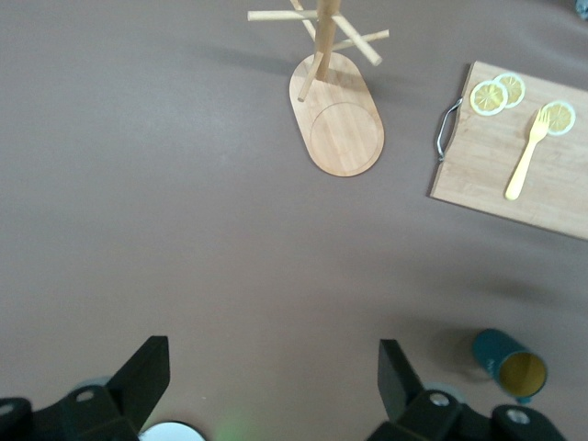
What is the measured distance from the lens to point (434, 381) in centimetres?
67.8

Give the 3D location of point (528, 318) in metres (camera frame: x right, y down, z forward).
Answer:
(0.434, 0.176, 0.660)

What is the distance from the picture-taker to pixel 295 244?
0.656 m

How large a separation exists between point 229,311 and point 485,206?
50.3 cm

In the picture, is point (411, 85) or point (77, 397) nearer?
point (77, 397)

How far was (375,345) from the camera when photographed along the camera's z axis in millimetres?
673

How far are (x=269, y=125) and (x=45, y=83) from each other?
16.16 inches

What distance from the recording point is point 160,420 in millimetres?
701

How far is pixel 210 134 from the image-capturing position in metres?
0.638

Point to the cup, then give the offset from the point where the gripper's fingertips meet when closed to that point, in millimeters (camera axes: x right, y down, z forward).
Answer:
(503, 356), offset (347, 152, 412)

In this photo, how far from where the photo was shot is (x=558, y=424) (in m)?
0.681

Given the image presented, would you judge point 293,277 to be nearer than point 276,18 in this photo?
No

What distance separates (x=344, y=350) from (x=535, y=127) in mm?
517

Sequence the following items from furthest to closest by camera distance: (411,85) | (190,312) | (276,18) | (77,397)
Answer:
(190,312), (411,85), (276,18), (77,397)

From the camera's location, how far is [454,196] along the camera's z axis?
62.3cm

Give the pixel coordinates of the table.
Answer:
(273, 376)

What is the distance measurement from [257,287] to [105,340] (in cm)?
31.8

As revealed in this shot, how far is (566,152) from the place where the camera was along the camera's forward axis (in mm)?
610

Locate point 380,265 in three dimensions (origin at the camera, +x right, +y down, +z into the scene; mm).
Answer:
(155, 77, 656)
